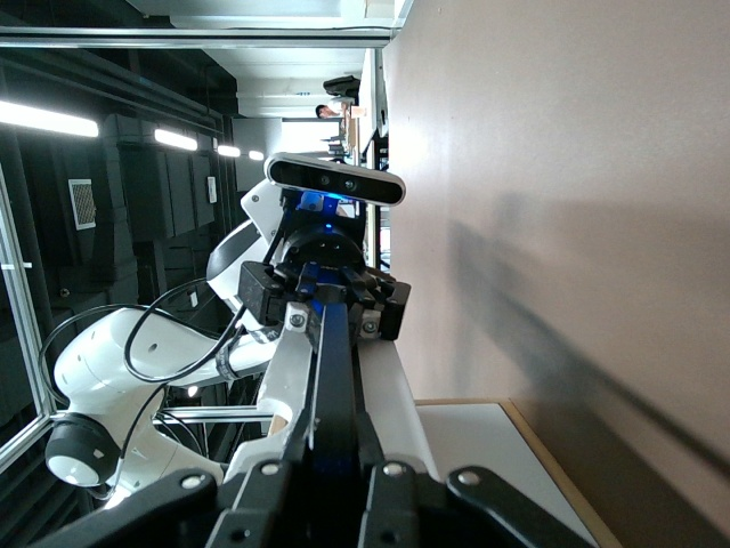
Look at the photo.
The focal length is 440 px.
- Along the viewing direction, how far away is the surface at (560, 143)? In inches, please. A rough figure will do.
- Estimated at 12 in.
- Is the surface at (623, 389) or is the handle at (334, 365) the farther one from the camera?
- The surface at (623, 389) is further.
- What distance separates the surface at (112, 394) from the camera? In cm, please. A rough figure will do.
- Roughly 56 cm.
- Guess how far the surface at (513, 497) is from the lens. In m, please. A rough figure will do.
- 0.10 m.
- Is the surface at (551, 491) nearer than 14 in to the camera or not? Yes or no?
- Yes
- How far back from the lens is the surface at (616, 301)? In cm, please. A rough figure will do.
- It's roughly 24 cm from the lens.
